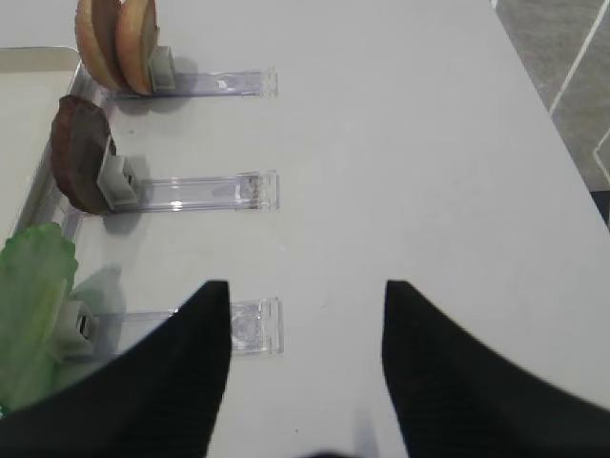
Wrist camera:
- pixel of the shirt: not in the image
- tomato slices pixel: can't see any tomato slices
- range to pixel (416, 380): 9.4 centimeters
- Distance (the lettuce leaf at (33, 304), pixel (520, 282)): 34.0 centimeters
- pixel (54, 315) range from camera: 29.0 centimeters
